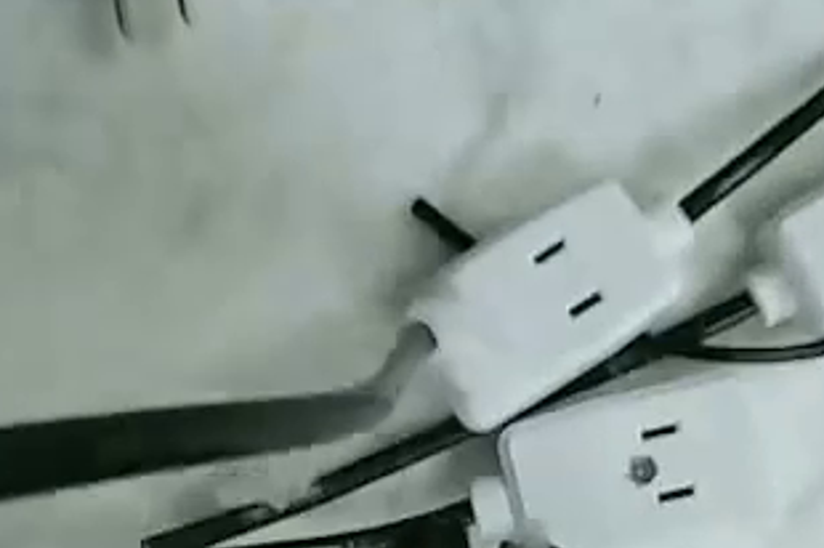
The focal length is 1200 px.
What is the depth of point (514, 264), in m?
0.24
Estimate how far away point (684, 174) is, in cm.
26.1
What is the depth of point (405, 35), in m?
0.26
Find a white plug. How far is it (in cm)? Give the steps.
Position in the image: (551, 296)
Edges: (440, 367), (677, 216)
Size in the image = sqrt((677 - 440)^2 + (367 - 216)^2) = 281 px
Real size: about 5.9 cm
Depth = focal length * real size / size in the image = 1200 * 5.9 / 281 = 25.2 cm
